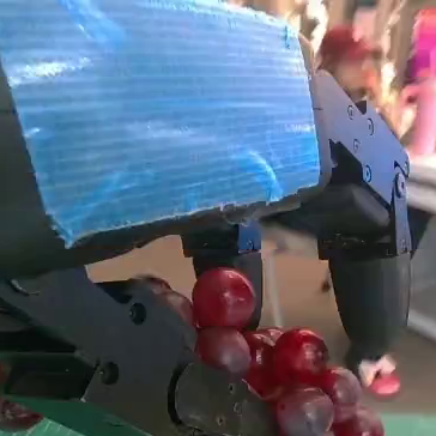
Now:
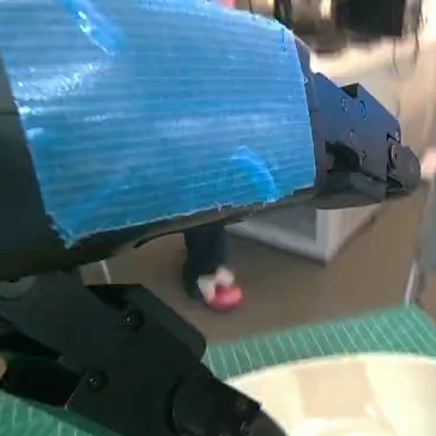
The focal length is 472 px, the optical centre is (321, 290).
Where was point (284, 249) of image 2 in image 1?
out of view
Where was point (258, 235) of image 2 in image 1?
[419, 328]
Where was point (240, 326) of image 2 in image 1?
[393, 414]
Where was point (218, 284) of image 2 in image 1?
[379, 370]
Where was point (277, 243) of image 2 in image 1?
out of view
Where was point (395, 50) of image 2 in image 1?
out of view
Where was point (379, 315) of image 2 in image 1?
out of view
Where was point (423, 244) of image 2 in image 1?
out of view
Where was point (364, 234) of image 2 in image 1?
out of view
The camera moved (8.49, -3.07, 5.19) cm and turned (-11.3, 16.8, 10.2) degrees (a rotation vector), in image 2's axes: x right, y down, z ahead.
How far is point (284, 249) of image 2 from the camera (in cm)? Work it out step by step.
Same point in image 1: out of view, so can't triangulate
Estimated depth ≈ 207.3 cm
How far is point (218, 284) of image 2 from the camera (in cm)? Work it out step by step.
Same point in image 1: (379, 370)
Lens distortion: small
Without the rotation = (379, 370) rotated by (11.3, -16.8, -10.2) degrees = (245, 277)
Shift in x = 245 − 218 = 27 px
Pixels from centre = 245 − 321 = -76 px
Depth = (focal length × move right − pixels from centre × move ahead) ÷ shift = (472 × 8.49 − (-76) × 5.19) ÷ 27 = (4007.28 − (-394.44)) ÷ 27 = 4401.72 ÷ 27 = 163.0 cm
